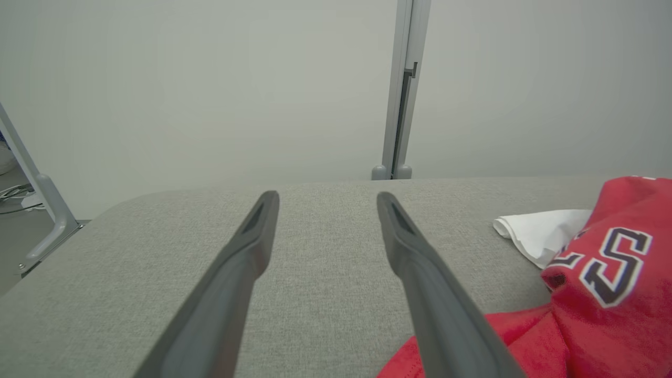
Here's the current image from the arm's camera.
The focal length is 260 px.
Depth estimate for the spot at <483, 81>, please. 23.3 inches.
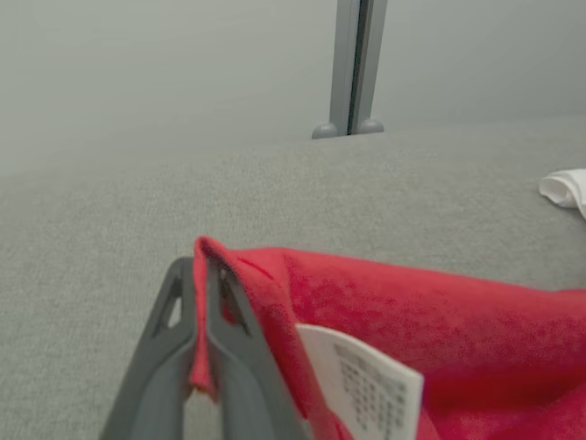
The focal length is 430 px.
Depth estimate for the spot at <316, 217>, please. 10.9 inches.
